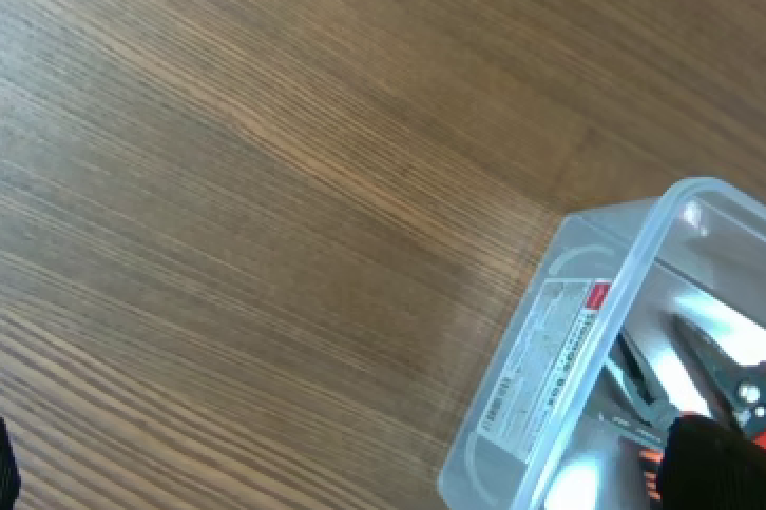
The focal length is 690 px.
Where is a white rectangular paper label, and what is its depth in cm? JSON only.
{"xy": [568, 300], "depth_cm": 29.1}
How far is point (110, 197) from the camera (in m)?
0.314
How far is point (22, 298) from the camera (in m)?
0.304
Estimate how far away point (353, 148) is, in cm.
33.9
